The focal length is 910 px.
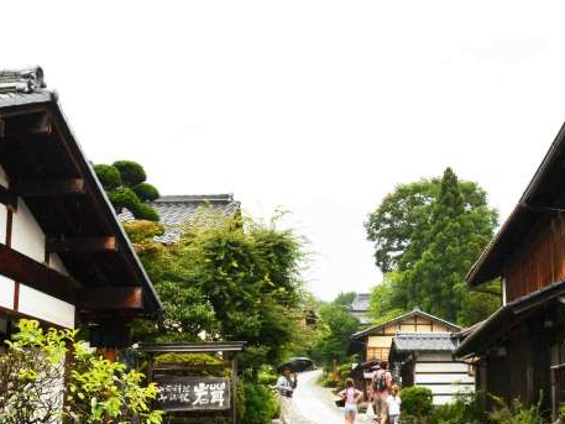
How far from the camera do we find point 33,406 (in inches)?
298

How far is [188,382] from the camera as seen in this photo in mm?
20244

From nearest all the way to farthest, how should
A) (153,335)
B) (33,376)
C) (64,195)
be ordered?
(33,376) < (64,195) < (153,335)

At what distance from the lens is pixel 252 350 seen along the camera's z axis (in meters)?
24.4

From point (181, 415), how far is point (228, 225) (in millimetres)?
6656

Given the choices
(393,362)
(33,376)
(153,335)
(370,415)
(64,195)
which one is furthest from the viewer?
(393,362)

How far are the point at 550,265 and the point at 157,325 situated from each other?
11178 millimetres

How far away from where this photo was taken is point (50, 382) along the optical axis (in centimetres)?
795

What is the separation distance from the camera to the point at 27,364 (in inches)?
303

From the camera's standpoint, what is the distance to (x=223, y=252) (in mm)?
24384

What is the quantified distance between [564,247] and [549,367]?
3812 mm

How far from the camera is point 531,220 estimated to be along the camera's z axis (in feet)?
87.9

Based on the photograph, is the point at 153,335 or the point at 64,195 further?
the point at 153,335

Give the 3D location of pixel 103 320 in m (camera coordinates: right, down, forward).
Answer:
(-3.35, 2.05, 17.38)

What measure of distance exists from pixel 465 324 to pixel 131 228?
3797cm

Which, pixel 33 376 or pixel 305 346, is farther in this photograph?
pixel 305 346

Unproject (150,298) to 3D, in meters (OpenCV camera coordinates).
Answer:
(-2.36, 1.57, 16.60)

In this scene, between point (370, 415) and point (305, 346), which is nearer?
point (305, 346)

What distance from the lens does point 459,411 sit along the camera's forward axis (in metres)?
36.0

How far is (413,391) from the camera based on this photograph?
39824 millimetres

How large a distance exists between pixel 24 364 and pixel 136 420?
1.93m

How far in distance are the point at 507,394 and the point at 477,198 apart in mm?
35536

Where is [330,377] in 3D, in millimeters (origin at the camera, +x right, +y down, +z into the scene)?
(3877, 13262, 72525)
